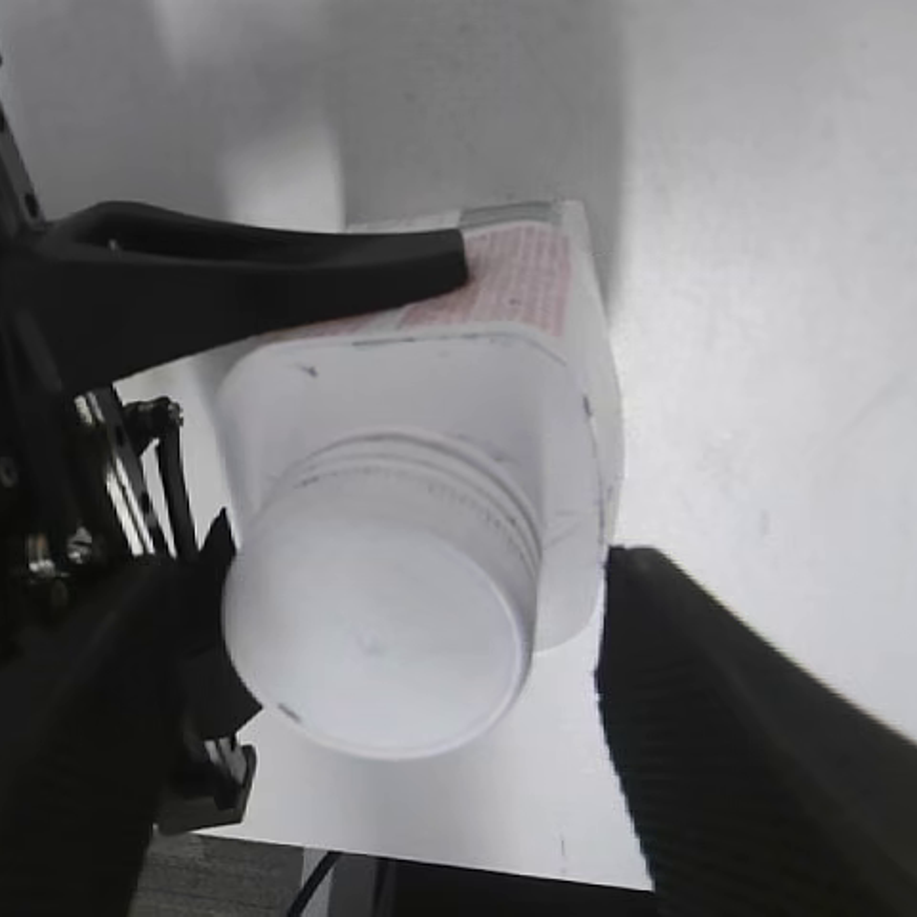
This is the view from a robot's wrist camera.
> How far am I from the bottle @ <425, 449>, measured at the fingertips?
2.4 cm.
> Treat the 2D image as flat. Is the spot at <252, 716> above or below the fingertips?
Below.
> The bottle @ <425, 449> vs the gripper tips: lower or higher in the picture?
Higher.
